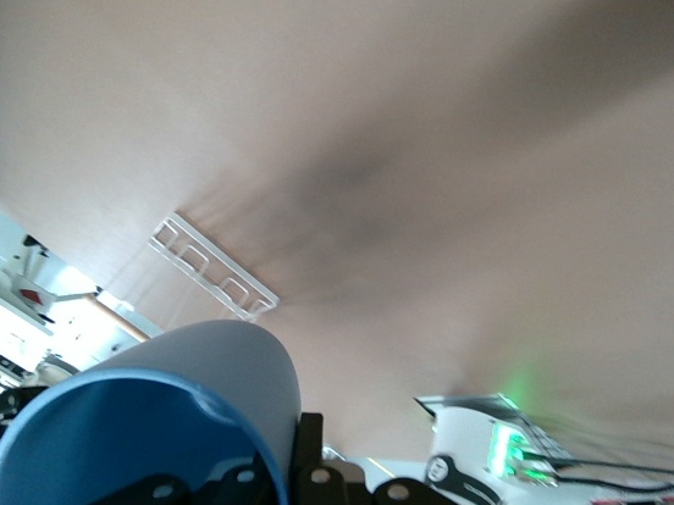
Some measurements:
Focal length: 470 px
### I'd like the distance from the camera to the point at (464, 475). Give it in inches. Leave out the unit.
27.3

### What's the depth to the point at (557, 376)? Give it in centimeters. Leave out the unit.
63.5

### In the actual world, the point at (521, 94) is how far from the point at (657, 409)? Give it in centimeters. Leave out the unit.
47.2

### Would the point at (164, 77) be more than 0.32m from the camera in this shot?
Yes.

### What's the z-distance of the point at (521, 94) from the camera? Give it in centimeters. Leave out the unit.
37.9

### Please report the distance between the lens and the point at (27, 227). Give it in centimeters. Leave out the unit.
107.1

